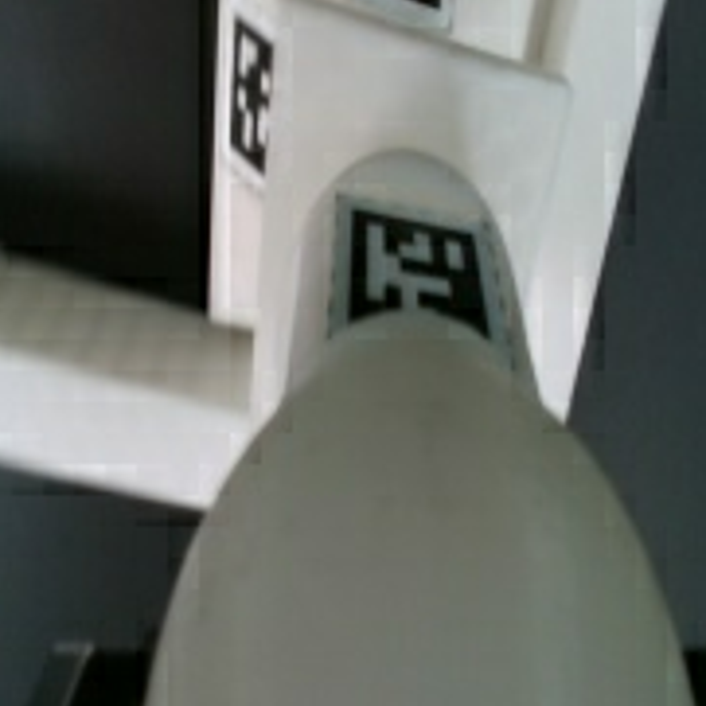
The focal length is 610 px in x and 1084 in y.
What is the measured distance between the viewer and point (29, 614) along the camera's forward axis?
0.776ft

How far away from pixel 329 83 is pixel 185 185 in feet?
0.259

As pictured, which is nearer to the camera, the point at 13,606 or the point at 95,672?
the point at 95,672

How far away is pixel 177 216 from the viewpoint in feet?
0.631

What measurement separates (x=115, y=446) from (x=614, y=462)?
165 mm

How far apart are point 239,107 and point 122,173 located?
0.044 m

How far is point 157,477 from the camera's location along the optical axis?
0.182 m

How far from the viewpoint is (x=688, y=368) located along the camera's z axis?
0.673ft

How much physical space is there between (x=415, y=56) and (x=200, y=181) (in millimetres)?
88

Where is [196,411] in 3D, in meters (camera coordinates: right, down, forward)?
(-0.044, 0.009, 0.176)

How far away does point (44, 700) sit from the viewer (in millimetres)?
85

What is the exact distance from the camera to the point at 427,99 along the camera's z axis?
12.6 cm

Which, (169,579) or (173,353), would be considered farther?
(169,579)

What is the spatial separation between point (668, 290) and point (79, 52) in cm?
18.5

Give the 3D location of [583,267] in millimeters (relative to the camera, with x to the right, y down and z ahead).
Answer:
(61, -13, 162)

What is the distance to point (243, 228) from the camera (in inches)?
7.05

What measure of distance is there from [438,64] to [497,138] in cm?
1.5

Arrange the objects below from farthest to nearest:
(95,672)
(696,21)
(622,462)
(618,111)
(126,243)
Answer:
1. (622,462)
2. (126,243)
3. (696,21)
4. (618,111)
5. (95,672)

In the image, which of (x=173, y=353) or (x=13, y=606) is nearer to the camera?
(x=173, y=353)

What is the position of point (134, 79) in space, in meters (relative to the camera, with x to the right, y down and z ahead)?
(-0.063, -0.045, 0.181)

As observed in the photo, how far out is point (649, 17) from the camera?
0.474ft

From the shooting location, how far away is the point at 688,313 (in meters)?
0.200

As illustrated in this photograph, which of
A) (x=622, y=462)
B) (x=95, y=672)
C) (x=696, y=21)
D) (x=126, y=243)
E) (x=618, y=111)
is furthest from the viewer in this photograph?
(x=622, y=462)
